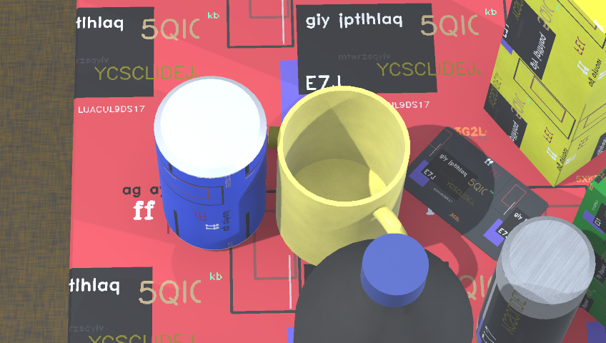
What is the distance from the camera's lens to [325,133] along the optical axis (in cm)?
112.3

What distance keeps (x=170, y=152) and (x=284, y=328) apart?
0.503 ft

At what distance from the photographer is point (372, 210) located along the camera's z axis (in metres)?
1.055

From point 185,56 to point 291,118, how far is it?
5.98 inches

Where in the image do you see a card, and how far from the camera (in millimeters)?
(471,191), 1157 millimeters

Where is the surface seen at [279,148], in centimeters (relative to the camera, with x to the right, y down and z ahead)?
(-1.4, -1.4, 105.3)

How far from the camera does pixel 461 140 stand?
3.844 feet

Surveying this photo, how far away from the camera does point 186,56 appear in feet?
3.913

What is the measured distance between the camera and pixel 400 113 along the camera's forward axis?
1179mm

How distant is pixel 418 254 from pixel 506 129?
0.380 metres

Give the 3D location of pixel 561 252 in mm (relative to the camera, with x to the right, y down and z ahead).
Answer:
(145, 45, 997)

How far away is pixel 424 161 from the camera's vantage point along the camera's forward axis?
3.821ft

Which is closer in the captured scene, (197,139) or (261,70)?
(197,139)

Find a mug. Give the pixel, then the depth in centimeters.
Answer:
[339, 166], 115.8 centimeters

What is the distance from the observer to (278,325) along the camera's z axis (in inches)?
43.98

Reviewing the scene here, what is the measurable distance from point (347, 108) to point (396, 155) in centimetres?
4.2

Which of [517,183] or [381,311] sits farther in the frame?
[517,183]

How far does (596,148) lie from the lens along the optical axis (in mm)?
1153
